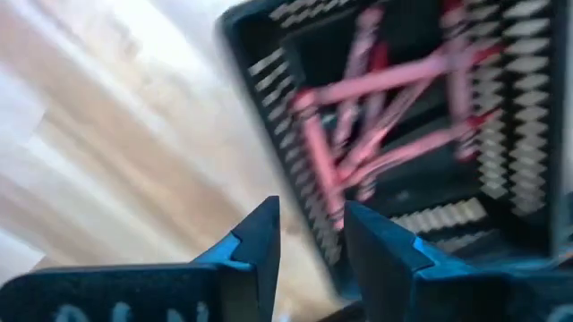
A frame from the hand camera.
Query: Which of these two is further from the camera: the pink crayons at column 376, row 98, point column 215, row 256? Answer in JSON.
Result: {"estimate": "pink crayons at column 376, row 98"}
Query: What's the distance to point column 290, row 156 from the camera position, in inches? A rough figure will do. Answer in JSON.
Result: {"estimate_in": 5}
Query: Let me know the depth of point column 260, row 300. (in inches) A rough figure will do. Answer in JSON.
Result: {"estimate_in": 3}
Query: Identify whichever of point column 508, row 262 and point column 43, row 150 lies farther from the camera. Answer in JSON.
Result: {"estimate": "point column 43, row 150"}
